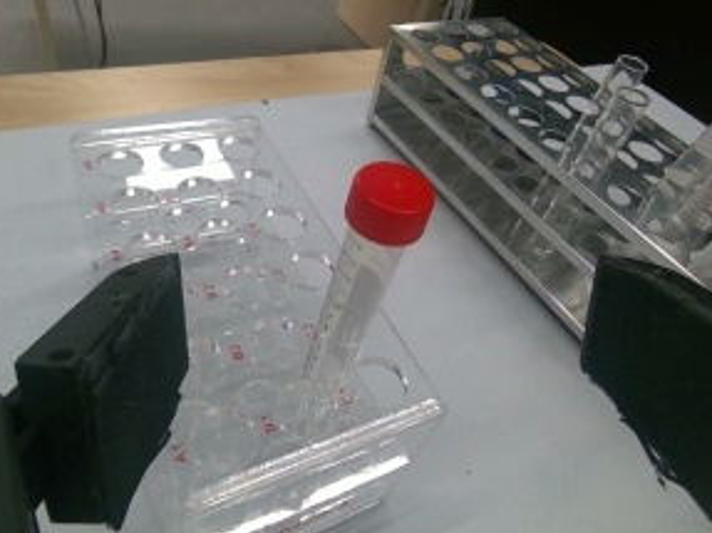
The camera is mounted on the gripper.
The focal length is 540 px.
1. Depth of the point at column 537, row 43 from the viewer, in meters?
0.370 m or so.
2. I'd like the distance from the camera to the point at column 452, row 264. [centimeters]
Somewhere near 31.0 cm.
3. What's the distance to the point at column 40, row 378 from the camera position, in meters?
It's 0.061 m away.
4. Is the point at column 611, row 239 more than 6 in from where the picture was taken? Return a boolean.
True
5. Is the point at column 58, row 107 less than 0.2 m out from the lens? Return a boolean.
False
